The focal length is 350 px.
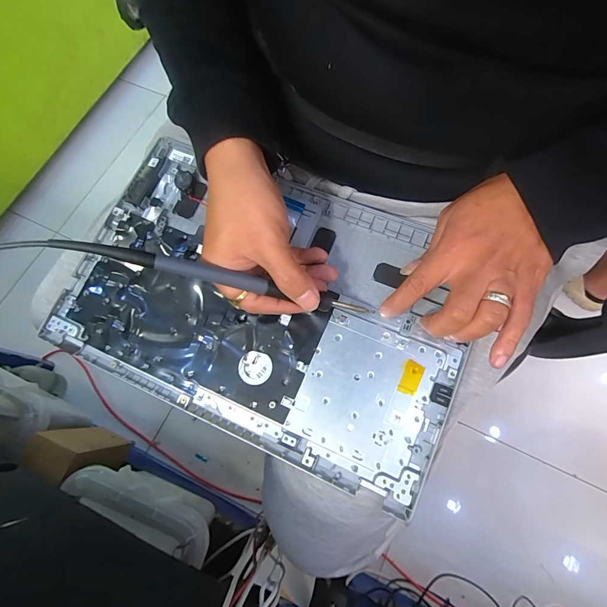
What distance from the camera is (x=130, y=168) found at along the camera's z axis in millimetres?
1241

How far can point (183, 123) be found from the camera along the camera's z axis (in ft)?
0.952

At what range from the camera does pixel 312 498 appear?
28.5 centimetres

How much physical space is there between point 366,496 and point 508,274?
206 millimetres

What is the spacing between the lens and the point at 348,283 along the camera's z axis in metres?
0.326

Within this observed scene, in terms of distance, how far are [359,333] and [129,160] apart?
125.0 centimetres

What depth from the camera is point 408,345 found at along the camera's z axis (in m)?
0.302

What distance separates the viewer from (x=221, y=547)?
676 mm

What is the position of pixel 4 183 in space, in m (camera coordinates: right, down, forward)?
(-0.877, -0.350, 1.058)

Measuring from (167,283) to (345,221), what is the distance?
181 millimetres

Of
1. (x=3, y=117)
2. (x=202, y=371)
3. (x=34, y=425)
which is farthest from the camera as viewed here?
(x=3, y=117)

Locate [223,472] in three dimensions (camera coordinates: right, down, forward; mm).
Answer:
(-194, 415, 864)

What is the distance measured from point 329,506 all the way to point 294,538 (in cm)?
4.4

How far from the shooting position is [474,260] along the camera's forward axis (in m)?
0.260

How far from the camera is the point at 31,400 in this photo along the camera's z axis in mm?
623

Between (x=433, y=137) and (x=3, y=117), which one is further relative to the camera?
(x=3, y=117)

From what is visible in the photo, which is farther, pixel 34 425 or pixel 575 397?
pixel 575 397

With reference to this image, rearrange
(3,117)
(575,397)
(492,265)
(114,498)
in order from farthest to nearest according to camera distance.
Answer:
1. (3,117)
2. (575,397)
3. (114,498)
4. (492,265)

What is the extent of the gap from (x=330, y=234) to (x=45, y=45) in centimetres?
121.2

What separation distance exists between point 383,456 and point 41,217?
127.0 cm

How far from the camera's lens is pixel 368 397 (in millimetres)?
295

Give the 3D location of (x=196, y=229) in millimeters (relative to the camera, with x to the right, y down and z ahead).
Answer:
(-107, -74, 356)

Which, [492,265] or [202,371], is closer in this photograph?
[492,265]
